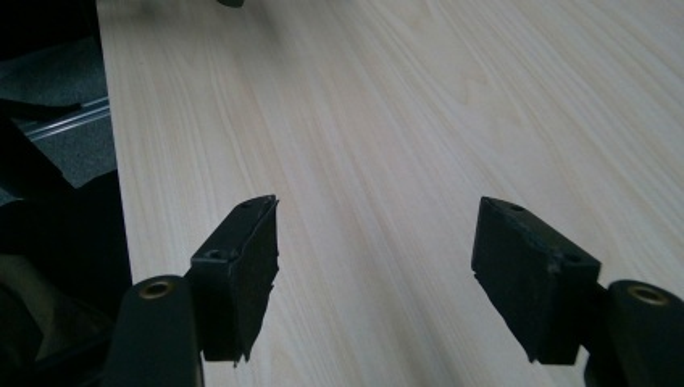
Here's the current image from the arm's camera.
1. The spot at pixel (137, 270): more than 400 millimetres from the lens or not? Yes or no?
No.
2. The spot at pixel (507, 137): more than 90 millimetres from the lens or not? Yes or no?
Yes.
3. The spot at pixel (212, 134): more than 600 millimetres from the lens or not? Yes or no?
No.
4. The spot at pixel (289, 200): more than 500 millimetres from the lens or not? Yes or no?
No.
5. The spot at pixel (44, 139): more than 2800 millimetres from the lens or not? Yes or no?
No.
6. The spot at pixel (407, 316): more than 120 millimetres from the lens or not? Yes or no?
Yes.
